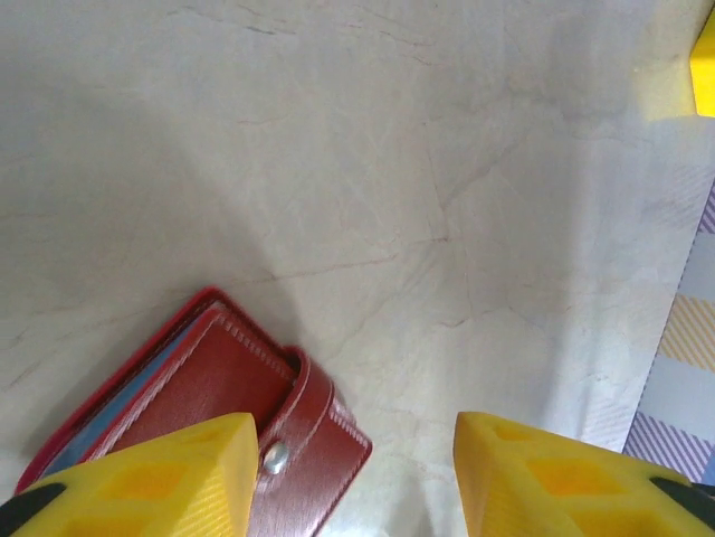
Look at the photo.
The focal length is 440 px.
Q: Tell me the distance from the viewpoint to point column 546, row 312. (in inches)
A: Around 12.3 in.
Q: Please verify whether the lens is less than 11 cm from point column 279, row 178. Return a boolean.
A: false
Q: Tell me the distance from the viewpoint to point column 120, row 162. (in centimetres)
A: Somewhere near 11.7 cm.
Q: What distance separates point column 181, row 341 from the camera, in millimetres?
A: It's about 125 mm away.
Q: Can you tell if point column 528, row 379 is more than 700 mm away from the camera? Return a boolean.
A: false
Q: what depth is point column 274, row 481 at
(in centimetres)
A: About 14.9 cm.
